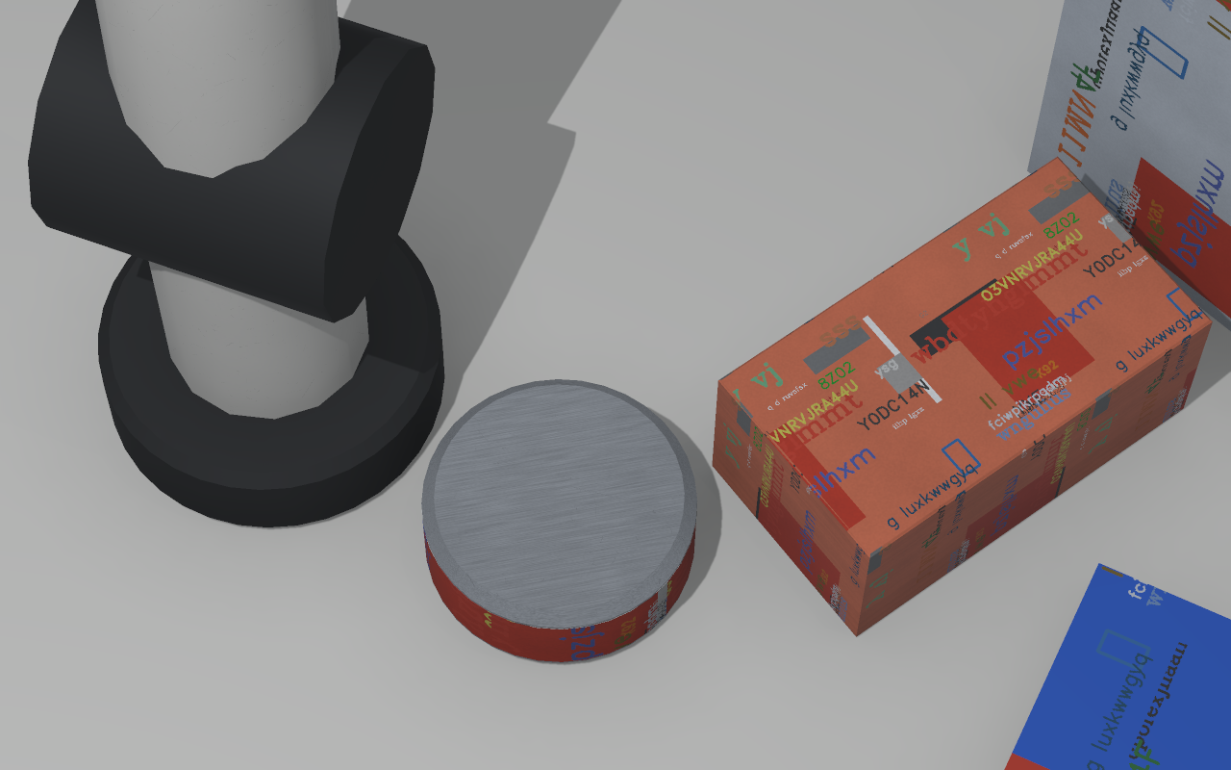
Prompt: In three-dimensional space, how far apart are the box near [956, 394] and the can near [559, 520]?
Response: Looks like 0.127 meters.

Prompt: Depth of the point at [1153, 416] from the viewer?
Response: Looks like 1.079 meters.

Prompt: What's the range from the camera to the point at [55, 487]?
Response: The depth is 1.079 meters.

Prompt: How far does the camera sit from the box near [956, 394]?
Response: I'd estimate 1.030 meters.

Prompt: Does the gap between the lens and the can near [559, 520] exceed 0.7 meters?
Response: Yes.

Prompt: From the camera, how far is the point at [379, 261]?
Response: About 0.987 meters from the camera.

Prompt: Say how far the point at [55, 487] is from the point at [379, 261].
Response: It's about 0.159 meters.

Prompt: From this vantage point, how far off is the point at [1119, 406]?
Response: I'd estimate 1.049 meters.

